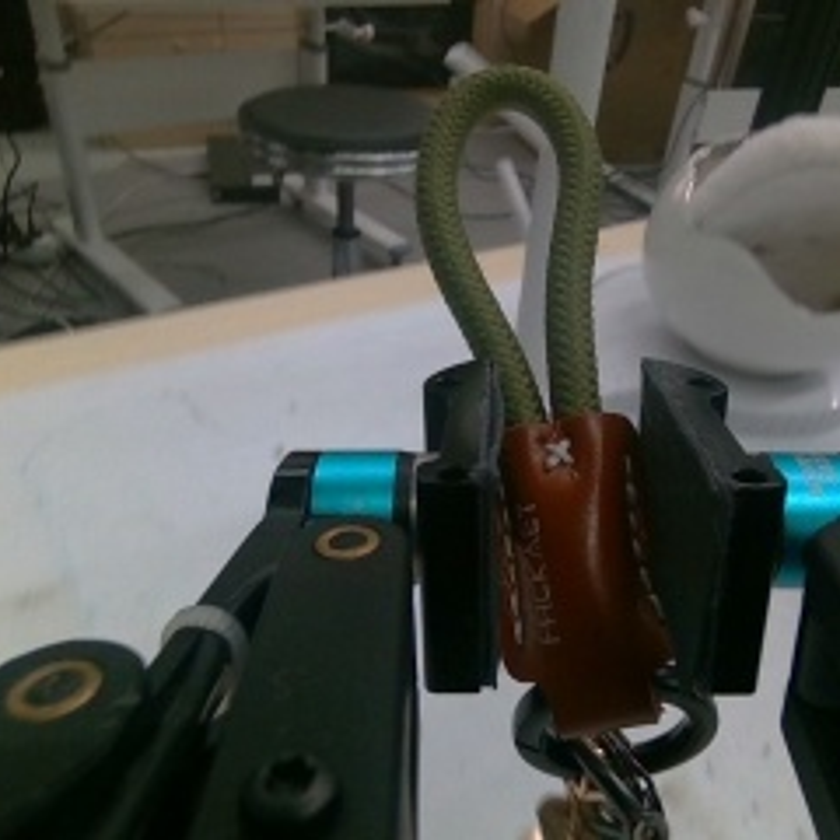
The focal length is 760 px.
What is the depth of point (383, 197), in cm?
219.1
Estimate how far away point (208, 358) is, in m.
0.383
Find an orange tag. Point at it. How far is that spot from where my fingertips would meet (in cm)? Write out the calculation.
Where the fingertips would meet: at (565, 470), depth ≈ 11.4 cm
Orange tag: at (586, 638), depth ≈ 9.2 cm
Ahead = object depth - fingertip depth = 9.2 - 11.4 = -2.2 cm
Right of the fingertips ≈ 0.1 cm
Down from the fingertips ≈ 1.9 cm
Straight-line distance = sqrt(ahead^2 + right^2 + down^2) = sqrt((-2.2)^2 + 0.1^2 + 1.9^2) = 2.9 cm
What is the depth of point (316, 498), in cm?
8.9
